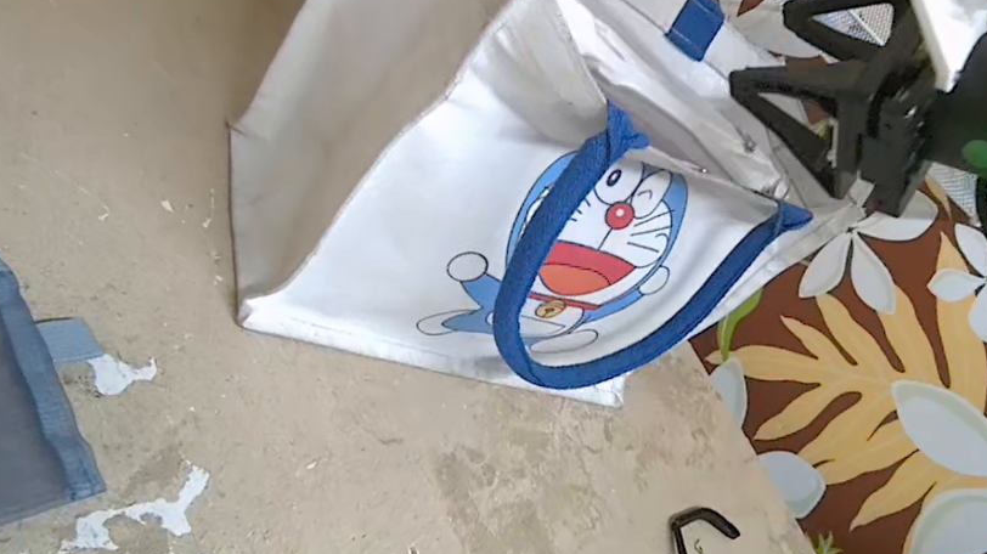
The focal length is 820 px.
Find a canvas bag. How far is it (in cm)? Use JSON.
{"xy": [497, 134], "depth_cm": 39.6}
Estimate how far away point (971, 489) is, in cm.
73.4
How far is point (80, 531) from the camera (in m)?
0.33
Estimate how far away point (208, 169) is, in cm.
48.6
